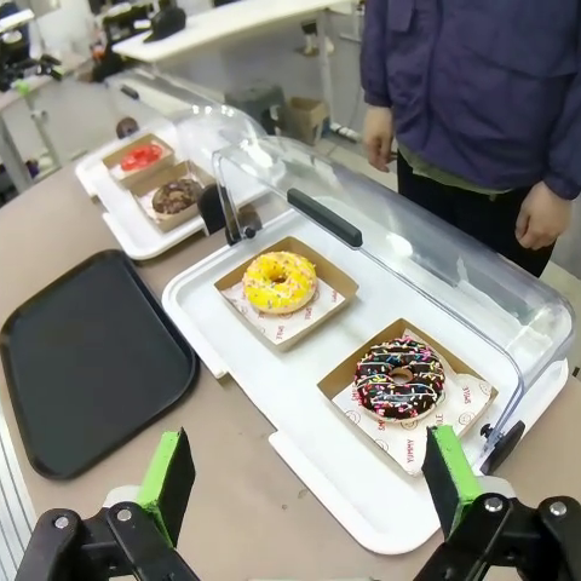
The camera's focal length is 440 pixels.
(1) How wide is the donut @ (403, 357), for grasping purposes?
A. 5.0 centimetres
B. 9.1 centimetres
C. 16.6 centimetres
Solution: B
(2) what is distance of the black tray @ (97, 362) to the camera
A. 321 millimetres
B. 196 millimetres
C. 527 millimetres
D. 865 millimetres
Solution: C
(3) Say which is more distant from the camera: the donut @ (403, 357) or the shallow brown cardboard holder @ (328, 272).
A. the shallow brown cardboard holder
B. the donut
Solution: A
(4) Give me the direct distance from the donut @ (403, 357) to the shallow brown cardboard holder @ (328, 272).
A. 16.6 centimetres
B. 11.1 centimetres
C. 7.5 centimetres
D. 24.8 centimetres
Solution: A
